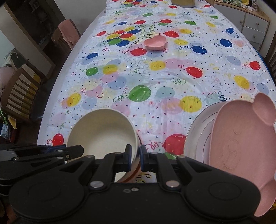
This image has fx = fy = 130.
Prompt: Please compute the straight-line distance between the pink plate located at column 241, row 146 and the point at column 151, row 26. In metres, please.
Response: 0.493

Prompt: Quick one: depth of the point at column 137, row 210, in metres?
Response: 0.041

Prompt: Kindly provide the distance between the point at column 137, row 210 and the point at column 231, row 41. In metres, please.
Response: 0.527

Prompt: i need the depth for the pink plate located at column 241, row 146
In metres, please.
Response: 0.173

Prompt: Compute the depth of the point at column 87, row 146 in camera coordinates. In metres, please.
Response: 0.182

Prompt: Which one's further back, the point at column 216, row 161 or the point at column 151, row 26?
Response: point at column 151, row 26

